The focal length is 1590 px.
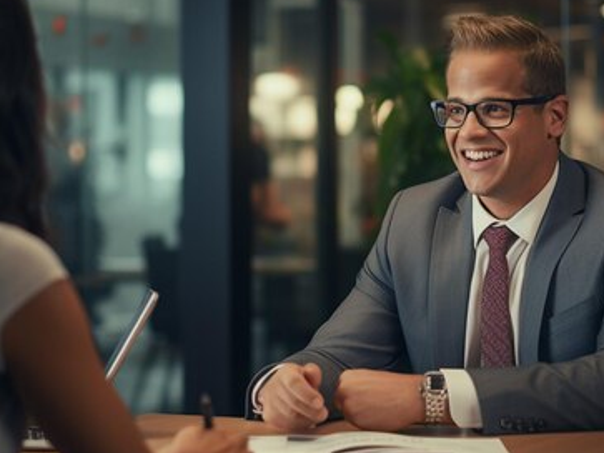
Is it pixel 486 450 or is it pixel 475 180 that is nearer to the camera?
pixel 486 450

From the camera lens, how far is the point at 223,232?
5450 mm

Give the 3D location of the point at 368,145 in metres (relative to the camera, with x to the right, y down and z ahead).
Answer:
(0.28, -0.34, 6.77)

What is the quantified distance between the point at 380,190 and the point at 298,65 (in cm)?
88

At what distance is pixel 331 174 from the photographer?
22.5ft

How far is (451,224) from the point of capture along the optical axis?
3.25 metres

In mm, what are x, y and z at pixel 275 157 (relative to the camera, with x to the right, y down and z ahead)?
(-114, -295, 6813)

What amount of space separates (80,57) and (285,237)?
117cm

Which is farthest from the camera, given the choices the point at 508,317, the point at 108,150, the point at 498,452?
the point at 108,150

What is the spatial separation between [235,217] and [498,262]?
2.42 metres

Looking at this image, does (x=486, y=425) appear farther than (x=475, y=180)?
No

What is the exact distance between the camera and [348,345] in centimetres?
322

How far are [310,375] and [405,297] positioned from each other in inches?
18.9

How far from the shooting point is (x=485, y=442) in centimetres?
254

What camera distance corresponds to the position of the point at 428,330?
3.20 metres

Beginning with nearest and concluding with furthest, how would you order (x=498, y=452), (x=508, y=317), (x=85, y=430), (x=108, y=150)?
(x=85, y=430)
(x=498, y=452)
(x=508, y=317)
(x=108, y=150)

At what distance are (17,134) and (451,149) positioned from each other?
1.49 m

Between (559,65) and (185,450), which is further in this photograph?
(559,65)

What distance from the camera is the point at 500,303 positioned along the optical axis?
309 centimetres

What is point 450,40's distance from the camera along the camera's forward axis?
3.24m

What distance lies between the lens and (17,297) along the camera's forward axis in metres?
1.75

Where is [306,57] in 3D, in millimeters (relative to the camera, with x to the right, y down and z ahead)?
(21, -726, 6852)

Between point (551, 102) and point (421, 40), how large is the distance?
3.62m
